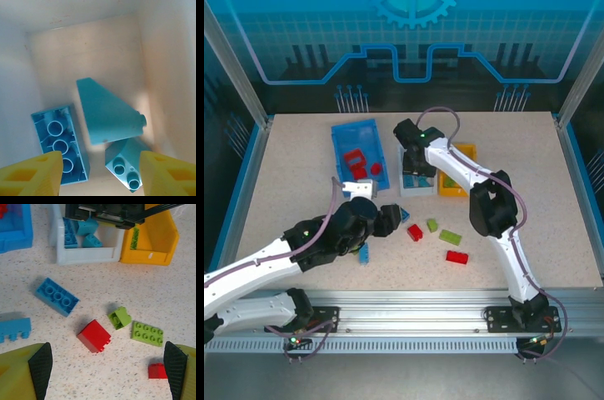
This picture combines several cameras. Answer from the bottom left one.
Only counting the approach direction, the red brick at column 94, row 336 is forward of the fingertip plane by 159mm.
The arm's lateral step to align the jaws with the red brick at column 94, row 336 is 21mm left.
